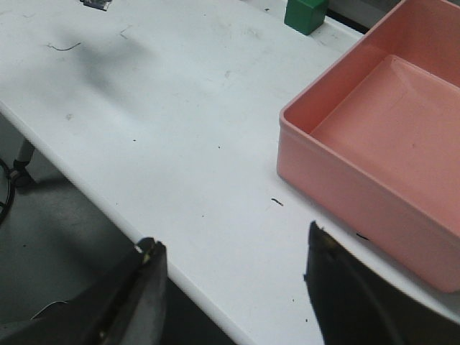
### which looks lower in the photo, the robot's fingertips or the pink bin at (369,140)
The robot's fingertips

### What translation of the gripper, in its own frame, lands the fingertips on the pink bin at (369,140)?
Right 17.6 centimetres, then down 6.0 centimetres, then forward 33.9 centimetres

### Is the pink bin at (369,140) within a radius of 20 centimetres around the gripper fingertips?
Nope

